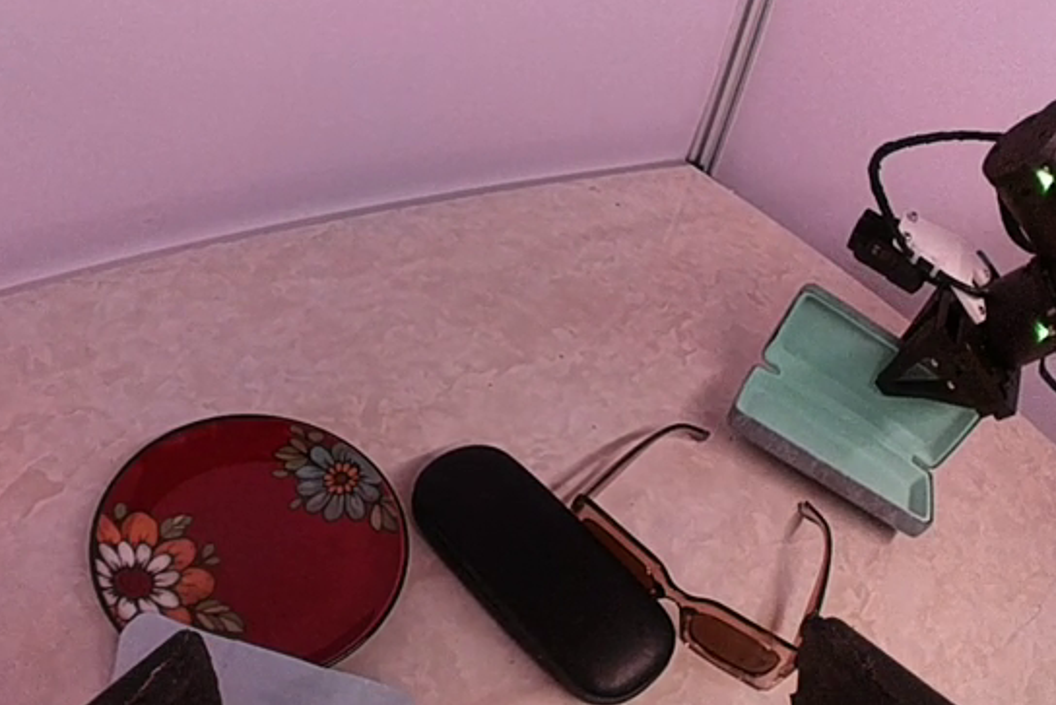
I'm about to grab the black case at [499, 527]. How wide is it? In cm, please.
6.1

